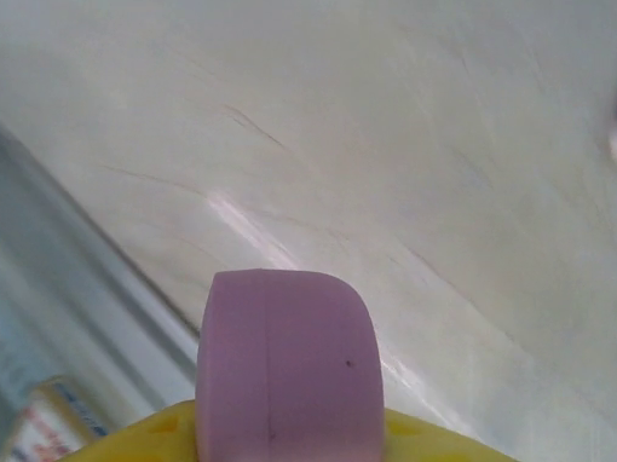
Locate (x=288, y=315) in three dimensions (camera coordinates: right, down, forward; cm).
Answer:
(-0.3, 1.2, 6.7)

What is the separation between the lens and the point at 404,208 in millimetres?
186

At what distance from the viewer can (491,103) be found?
174mm

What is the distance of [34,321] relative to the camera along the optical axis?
0.264 m

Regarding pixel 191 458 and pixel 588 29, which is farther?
pixel 588 29

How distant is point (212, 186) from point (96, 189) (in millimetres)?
72

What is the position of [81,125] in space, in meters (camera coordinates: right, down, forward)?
(-0.119, -0.056, 0.244)

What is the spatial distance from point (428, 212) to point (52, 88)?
0.208m

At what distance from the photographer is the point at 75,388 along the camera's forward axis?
0.802 ft

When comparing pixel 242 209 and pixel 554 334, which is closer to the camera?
pixel 554 334

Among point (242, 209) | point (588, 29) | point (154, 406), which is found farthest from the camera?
point (154, 406)

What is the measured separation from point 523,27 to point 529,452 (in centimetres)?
15.0

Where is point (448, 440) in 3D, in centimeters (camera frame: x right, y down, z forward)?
(2.1, 3.2, 7.3)

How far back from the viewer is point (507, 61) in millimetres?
172

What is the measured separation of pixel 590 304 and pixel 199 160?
166mm

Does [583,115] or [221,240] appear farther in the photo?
[221,240]

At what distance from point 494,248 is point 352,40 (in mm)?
96

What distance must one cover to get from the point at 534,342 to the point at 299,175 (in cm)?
10.9

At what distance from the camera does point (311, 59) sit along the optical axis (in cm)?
19.7

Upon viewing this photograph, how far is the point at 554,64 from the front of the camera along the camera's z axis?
0.548 ft

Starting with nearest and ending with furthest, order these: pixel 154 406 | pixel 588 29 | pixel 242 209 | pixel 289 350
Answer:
pixel 289 350 → pixel 588 29 → pixel 242 209 → pixel 154 406

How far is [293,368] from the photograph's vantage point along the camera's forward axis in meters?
0.061

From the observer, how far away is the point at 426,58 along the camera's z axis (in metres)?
0.182
